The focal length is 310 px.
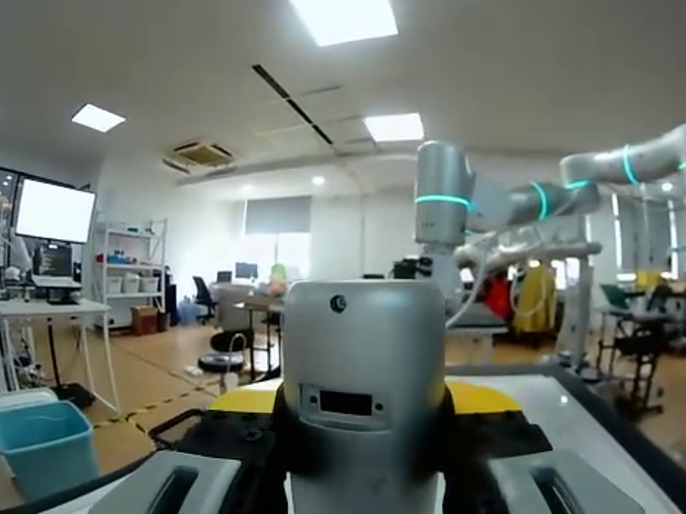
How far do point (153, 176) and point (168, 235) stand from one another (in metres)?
1.053

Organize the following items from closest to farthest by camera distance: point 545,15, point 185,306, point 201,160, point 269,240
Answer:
1. point 545,15
2. point 201,160
3. point 185,306
4. point 269,240

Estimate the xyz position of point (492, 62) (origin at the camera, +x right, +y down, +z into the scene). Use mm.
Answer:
(1151, -1547, 1897)

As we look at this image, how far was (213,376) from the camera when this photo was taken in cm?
258.4

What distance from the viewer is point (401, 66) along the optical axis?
2149 millimetres

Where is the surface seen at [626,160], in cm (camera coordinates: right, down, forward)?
(64.8, -22.2, 46.7)

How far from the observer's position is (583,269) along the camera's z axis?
1736 millimetres

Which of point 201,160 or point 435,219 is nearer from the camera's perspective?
point 435,219

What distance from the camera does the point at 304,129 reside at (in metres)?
3.377

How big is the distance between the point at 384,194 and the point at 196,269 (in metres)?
3.709

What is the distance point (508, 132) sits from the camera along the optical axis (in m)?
3.029

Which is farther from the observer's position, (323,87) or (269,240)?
(269,240)

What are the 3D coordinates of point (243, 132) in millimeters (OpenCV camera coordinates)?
(-1219, -1468, 3387)

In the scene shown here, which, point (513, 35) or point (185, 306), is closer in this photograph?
point (513, 35)

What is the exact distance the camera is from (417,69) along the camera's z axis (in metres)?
2.173

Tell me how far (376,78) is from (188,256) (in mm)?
4526

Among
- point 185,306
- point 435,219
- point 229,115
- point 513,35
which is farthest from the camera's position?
point 185,306

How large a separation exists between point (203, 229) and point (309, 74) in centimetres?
417.1

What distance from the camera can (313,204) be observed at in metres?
5.449

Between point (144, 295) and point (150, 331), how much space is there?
1.751ft

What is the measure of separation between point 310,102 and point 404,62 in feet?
3.464

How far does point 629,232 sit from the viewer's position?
142.44 inches

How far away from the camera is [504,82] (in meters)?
2.128
